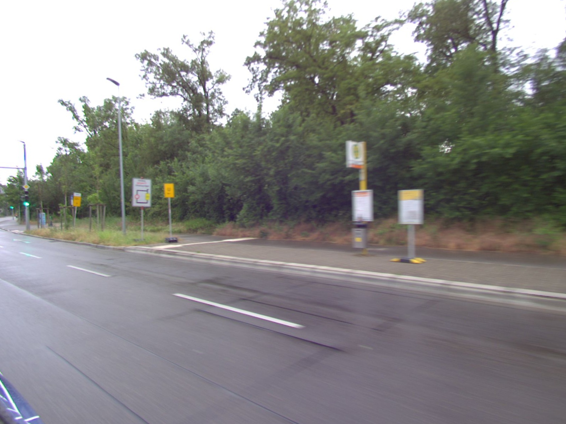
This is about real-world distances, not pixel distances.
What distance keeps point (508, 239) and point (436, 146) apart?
3.84 metres

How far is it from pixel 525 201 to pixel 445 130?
147 inches

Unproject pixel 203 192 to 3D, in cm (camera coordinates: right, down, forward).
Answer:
(-534, -126, 2380)

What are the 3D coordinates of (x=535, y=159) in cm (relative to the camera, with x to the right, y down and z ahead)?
(813, -163, 1139)

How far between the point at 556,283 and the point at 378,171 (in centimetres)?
949

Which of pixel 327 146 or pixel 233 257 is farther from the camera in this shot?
pixel 327 146

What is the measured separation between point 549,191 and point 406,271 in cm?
739

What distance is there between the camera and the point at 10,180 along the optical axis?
50728 millimetres

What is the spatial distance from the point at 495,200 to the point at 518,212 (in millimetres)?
1880

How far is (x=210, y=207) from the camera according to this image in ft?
79.5

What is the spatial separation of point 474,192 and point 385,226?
3.39 metres

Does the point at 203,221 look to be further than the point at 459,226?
Yes

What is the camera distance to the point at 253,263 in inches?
385

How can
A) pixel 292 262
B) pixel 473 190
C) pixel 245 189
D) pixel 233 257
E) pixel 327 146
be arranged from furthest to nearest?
pixel 245 189, pixel 327 146, pixel 473 190, pixel 233 257, pixel 292 262

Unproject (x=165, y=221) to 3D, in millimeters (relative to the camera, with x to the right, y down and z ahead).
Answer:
(-9004, 742, 27356)

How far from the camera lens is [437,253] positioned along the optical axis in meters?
11.7

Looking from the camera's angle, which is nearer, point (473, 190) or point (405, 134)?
point (473, 190)

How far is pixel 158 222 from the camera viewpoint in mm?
27711

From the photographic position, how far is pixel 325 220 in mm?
17533

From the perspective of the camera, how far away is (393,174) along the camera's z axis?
1460 centimetres

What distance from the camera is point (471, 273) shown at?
7.31 metres

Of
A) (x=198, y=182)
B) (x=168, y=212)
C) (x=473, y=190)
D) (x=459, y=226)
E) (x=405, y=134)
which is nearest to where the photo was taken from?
(x=473, y=190)

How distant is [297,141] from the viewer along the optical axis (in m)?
16.8
